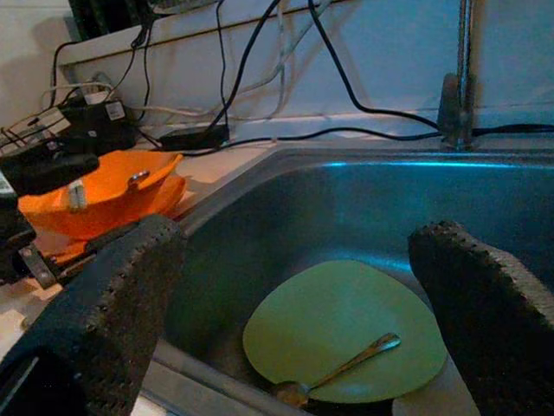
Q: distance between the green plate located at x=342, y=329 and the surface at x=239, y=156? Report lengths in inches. About 12.7 in apart.
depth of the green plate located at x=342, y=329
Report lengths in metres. Around 0.415 m.
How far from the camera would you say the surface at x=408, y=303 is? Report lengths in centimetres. Roughly 43.4 cm from the viewpoint.
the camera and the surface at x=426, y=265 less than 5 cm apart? nope
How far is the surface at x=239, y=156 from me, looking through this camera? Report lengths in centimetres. Approximately 58.9 cm.
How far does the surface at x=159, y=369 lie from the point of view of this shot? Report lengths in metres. Close to 0.209 m.
